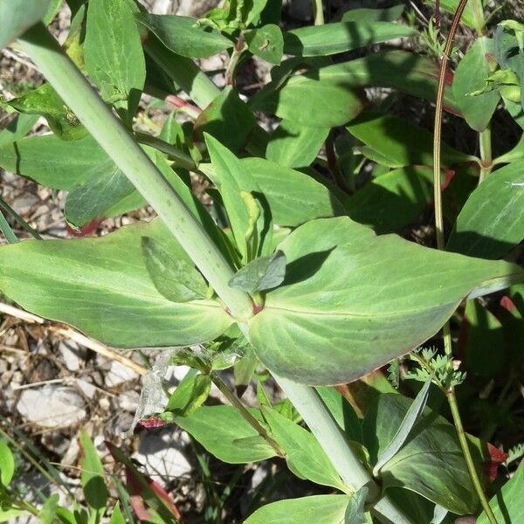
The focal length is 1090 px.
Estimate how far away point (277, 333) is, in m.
0.333
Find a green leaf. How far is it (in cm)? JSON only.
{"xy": [360, 301], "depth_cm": 32.5}
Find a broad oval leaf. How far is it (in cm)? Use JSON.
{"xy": [341, 86], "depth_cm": 43.0}
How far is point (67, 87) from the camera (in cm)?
26.8
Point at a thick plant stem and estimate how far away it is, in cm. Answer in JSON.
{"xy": [135, 165], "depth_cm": 28.5}
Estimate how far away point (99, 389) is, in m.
0.573
